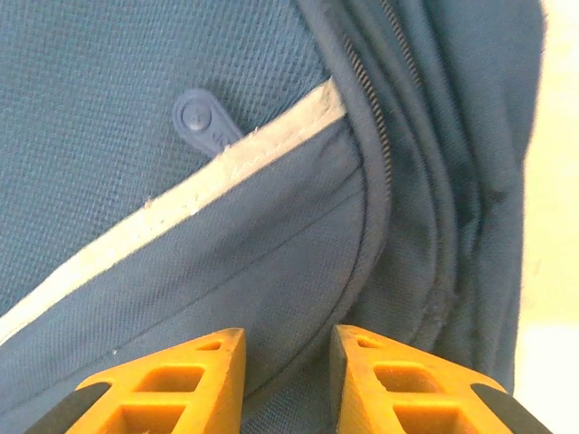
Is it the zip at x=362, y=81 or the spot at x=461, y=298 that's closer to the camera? the zip at x=362, y=81
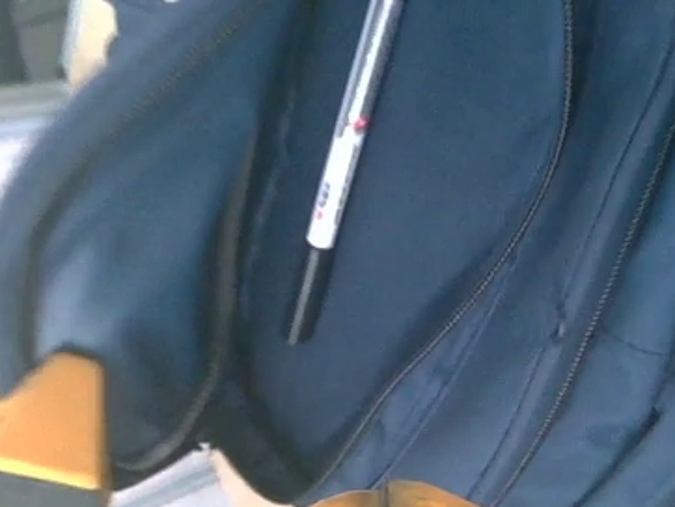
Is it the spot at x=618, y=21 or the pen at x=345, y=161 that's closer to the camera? the spot at x=618, y=21
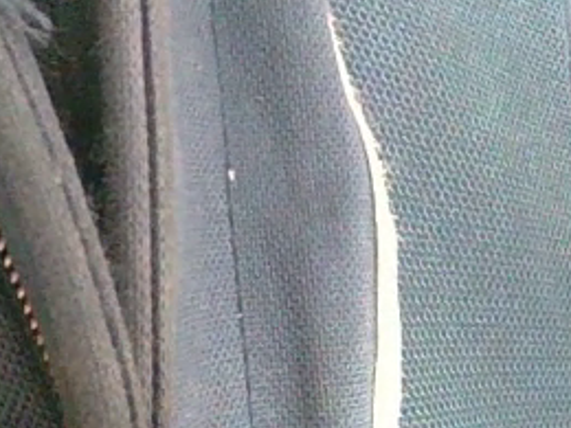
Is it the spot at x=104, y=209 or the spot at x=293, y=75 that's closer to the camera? the spot at x=104, y=209
